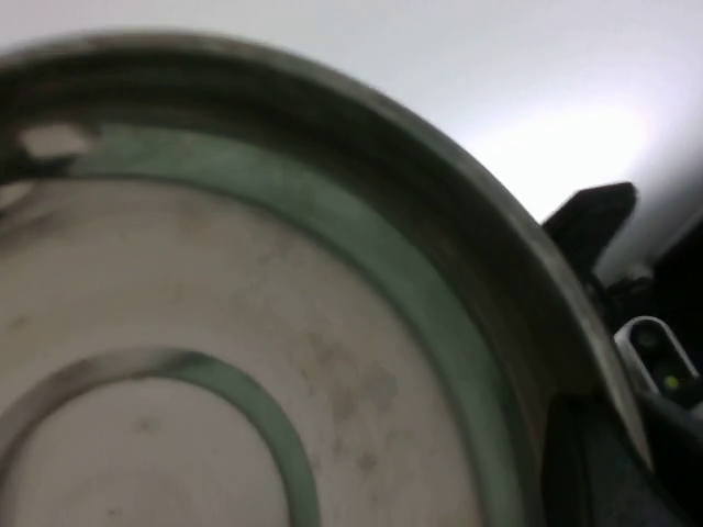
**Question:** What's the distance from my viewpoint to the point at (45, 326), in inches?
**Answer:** 6.8 in

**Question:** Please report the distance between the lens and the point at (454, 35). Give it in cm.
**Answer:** 66.8 cm

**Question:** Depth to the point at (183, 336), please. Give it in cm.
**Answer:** 17.3 cm

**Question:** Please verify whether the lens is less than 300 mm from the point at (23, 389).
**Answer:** yep

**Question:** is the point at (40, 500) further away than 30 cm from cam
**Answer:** nope

